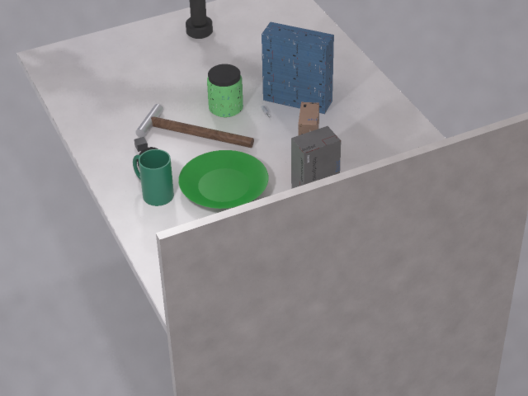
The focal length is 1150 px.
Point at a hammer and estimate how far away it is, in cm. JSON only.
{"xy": [189, 129], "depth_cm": 282.4}
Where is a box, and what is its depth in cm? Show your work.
Position in the image: (314, 156)
Edge pixels: (291, 163), (339, 147)
Span in the image = sqrt((339 - 291)^2 + (163 - 147)^2) = 51 px
Actual span ≈ 11.7 cm
Depth = focal length * actual span / span in the image = 1150 * 11.7 / 51 = 263.8 cm
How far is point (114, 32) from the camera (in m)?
3.193
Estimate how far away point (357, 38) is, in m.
4.336
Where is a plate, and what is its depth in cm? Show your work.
Position in the image: (223, 179)
Edge pixels: (178, 179), (268, 179)
Span in the image = 268 - 178 = 90 px
Actual span ≈ 21.0 cm
Depth = focal length * actual span / span in the image = 1150 * 21.0 / 90 = 268.3 cm
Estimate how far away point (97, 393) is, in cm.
308.1
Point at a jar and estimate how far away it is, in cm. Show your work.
Position in the image: (224, 91)
Edge pixels: (224, 64), (226, 116)
Span in the image = sqrt((226 - 224)^2 + (116 - 64)^2) = 52 px
Actual span ≈ 12.9 cm
Depth = focal length * actual span / span in the image = 1150 * 12.9 / 52 = 285.3 cm
